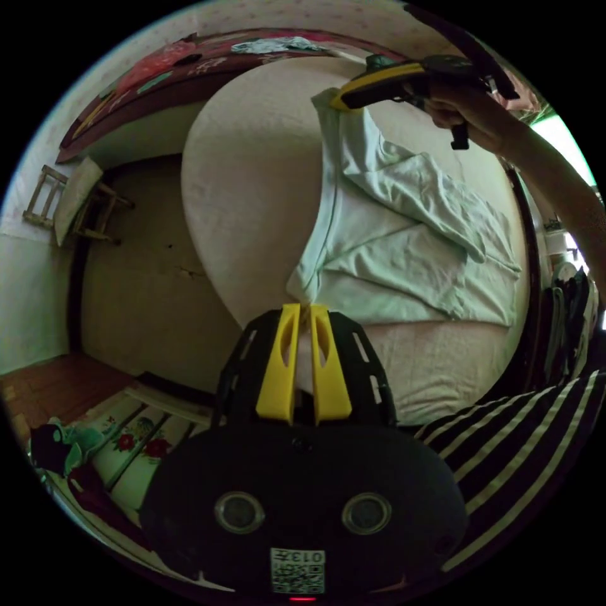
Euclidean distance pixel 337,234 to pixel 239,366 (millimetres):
147
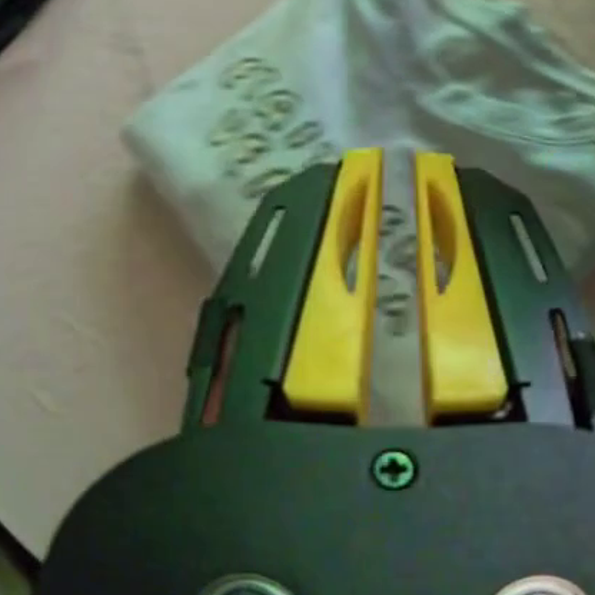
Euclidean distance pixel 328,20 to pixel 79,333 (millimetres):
269
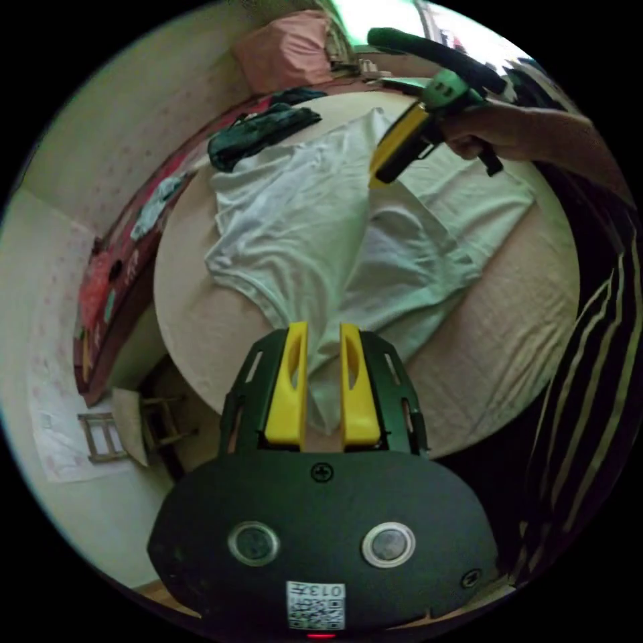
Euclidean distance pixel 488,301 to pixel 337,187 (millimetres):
241
